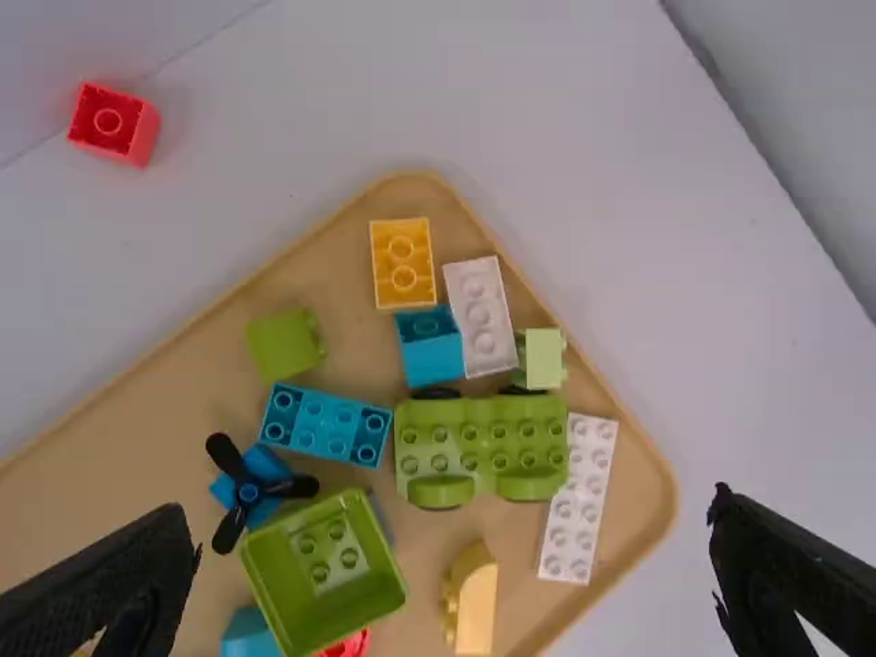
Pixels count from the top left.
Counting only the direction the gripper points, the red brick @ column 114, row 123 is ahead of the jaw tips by 23.1 centimeters.
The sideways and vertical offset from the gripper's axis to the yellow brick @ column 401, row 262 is 2.7 centimeters left and 2.0 centimeters down.
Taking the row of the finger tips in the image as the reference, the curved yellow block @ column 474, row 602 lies below it.
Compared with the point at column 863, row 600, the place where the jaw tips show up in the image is higher.
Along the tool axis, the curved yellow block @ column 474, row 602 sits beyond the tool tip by 11.8 centimeters.
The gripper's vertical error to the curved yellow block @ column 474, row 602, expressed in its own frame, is 17.7 centimeters down.
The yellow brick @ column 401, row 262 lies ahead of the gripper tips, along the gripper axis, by 20.7 centimeters.
